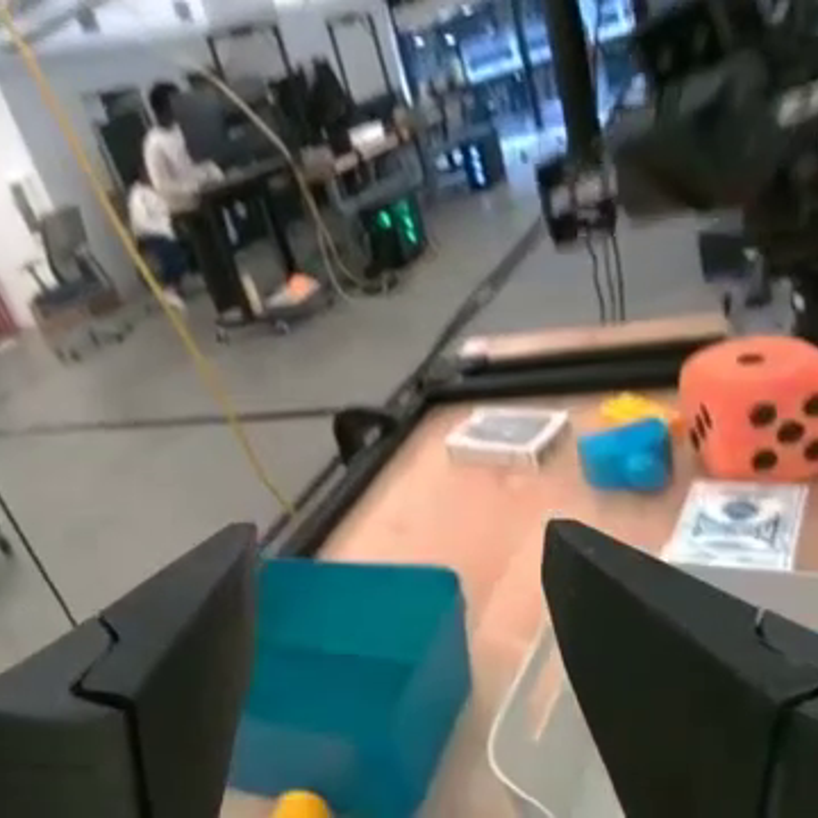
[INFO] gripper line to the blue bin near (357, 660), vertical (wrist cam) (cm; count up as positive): -25
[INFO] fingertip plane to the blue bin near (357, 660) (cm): 28
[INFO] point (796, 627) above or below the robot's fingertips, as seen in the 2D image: below
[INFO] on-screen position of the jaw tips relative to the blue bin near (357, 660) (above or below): above
